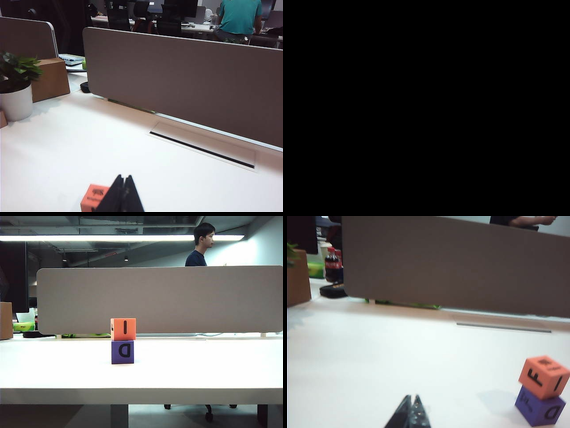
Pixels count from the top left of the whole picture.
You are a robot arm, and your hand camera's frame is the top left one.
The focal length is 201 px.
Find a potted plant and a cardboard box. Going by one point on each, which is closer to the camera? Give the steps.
Potted plant: at (15, 88), depth ≈ 82.7 cm
Cardboard box: at (51, 80), depth ≈ 97.8 cm
Depths: 82.7 < 97.8
Closer to the camera: potted plant
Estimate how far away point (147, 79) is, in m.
0.831
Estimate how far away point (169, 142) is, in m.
0.733
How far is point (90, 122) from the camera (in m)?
0.835
